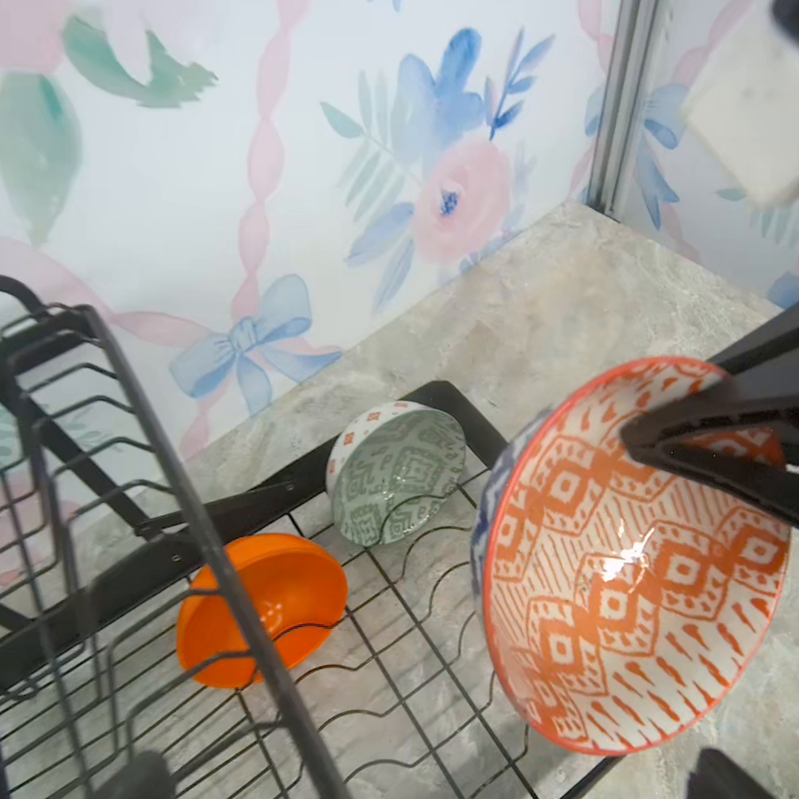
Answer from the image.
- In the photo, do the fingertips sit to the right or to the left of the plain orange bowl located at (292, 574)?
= right
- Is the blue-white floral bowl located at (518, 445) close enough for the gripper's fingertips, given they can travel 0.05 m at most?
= No.
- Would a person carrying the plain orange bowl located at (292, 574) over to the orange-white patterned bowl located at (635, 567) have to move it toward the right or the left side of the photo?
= right
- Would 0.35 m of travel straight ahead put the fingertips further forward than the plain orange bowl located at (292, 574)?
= Yes.
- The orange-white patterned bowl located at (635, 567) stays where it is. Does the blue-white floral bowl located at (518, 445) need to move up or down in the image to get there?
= down
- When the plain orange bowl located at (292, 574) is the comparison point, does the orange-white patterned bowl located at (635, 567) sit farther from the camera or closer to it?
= closer
